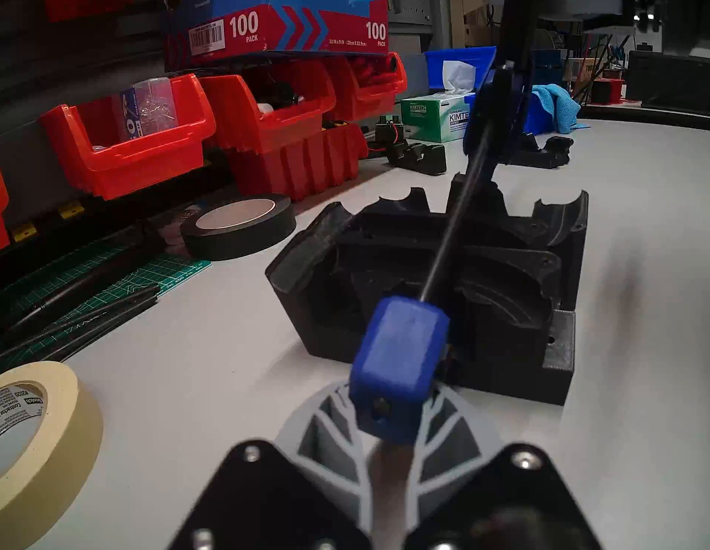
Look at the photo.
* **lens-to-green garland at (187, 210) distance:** not in view
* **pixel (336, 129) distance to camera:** 44.7 centimeters
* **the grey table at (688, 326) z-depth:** 16.1 centimeters
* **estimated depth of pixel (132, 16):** 35.8 centimeters
